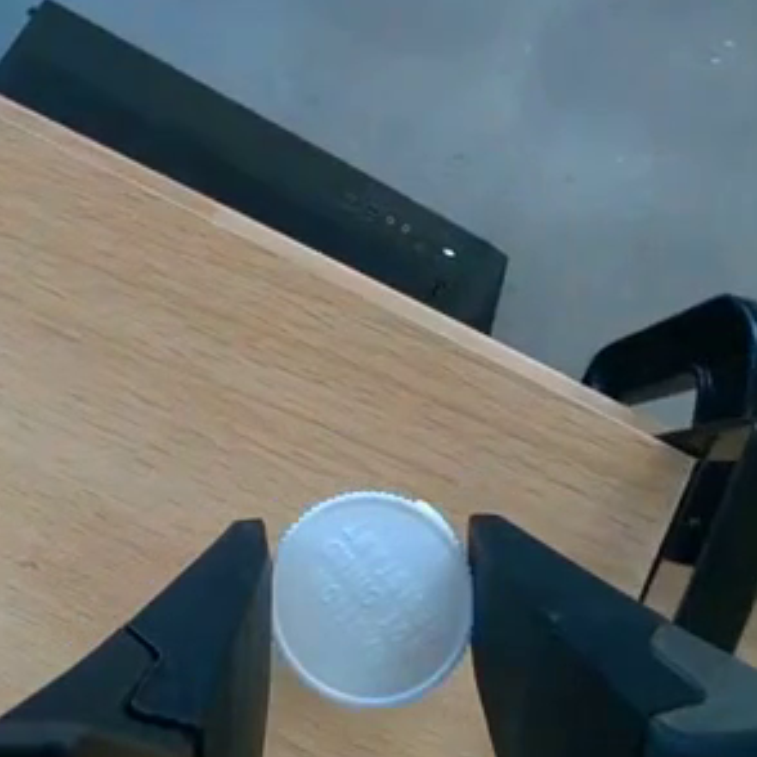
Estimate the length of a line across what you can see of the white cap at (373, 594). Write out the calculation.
Physical size ~ 2.6 cm
Opposite edges: (373, 493), (373, 706)
Size in pixels = 706 - 493 = 213 px
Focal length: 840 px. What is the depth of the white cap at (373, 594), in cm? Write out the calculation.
Depth = focal length * physical size / size in pixels = 840 * 2.6 / 213 = 10.3 cm
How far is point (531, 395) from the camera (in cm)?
17.0
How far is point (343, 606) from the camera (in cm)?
10.4
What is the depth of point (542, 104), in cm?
124.1
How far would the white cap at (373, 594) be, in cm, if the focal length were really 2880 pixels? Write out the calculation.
Depth = focal length * physical size / size in pixels = 2880 * 2.6 / 213 = 35.2 cm
